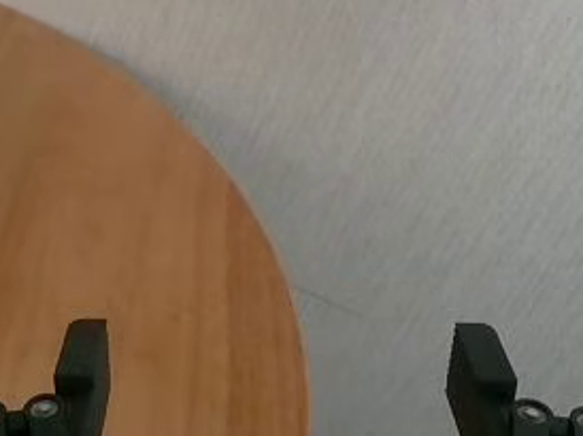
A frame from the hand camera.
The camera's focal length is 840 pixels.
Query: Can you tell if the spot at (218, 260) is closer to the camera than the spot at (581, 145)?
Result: Yes
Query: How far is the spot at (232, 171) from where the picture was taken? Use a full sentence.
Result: Looking through the camera, the spot at (232, 171) is about 599 mm away.
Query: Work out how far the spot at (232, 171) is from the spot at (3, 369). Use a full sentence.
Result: The distance of the spot at (232, 171) from the spot at (3, 369) is about 301 mm.
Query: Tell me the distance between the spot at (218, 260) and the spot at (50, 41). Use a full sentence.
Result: The spot at (218, 260) and the spot at (50, 41) are 225 mm apart.
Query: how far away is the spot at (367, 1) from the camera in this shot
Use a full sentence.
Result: The z-distance from the camera to the spot at (367, 1) is 522 mm.
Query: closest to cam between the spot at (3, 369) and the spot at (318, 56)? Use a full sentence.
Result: Between the spot at (3, 369) and the spot at (318, 56), the one more in the foreground is the spot at (3, 369).
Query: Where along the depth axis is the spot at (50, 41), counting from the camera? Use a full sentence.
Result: The spot at (50, 41) appears at a camera distance of 550 mm.
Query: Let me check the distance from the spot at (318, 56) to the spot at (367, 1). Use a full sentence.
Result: The estimated distance from the spot at (367, 1) to the spot at (318, 56) is 49 mm.
